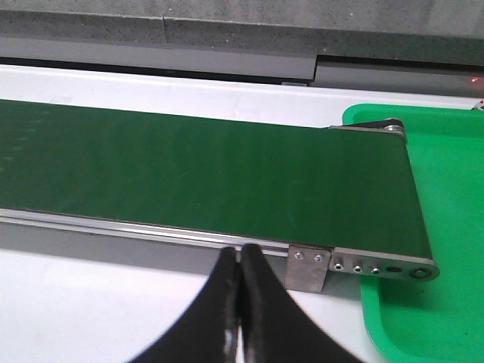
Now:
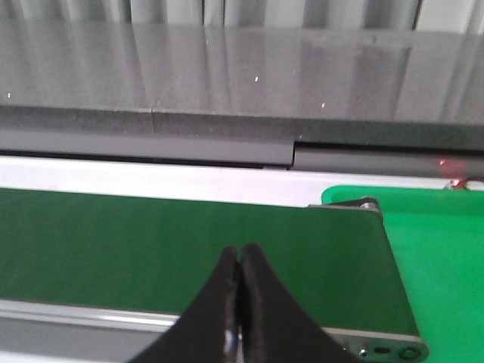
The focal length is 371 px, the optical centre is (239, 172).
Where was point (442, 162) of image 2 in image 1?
[474, 80]
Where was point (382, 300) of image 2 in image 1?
[397, 223]
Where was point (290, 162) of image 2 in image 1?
[311, 77]
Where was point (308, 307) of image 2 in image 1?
[323, 228]
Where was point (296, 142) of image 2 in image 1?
[319, 56]
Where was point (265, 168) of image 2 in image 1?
[284, 83]
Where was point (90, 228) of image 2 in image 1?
[107, 145]
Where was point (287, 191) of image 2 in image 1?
[306, 110]
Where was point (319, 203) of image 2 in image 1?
[340, 123]
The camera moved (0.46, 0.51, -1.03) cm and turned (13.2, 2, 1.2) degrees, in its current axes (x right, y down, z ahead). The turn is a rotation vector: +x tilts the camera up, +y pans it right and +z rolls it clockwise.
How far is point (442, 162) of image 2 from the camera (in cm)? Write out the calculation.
Match in image 1: (474, 80)
Lens distortion: small
Without the rotation = (474, 80) rotated by (-13.2, -2, -1.2) degrees = (448, 164)
Disparity in x = 448 - 442 = 6 px, too small to triangulate
Depth by eye ≈ 57.1 cm
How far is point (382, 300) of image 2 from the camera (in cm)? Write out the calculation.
Match in image 1: (397, 223)
Lens distortion: small
Without the rotation = (397, 223) rotated by (-13.2, -2, -1.2) degrees = (393, 310)
Disparity in x = 393 - 382 = 11 px
Pixels from centre = 393 - 239 = 154 px
Depth = (focal length * move right - pixels from centre * move ahead) / disparity = (371 * 0.46 - 154 * (-1.03)) / 11 = (170.66 - (-158.62)) / 11 = 329.28 / 11 = 29.9 cm
